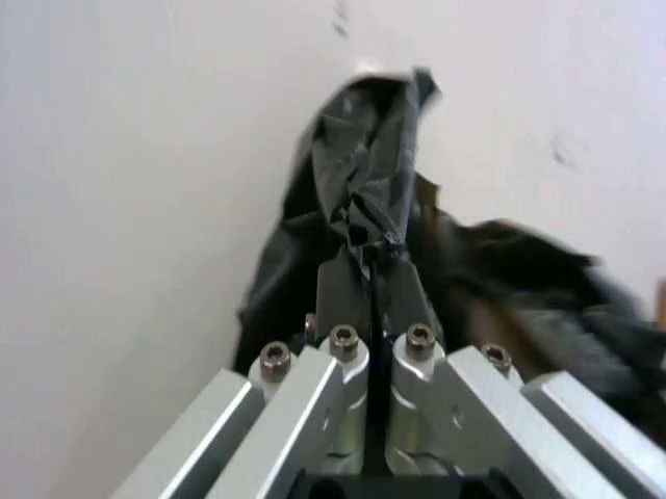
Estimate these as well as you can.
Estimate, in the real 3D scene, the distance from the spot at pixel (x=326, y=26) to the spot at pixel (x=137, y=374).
30.1 cm.
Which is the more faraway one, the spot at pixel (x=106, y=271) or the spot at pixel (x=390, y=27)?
The spot at pixel (x=390, y=27).
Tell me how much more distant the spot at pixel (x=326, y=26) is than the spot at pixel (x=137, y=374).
8.4 cm.
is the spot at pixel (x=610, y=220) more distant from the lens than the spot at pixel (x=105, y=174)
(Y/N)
Y.
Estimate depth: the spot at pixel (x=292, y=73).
33.0 cm.
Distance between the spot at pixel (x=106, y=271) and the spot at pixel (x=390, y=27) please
35.3 cm.
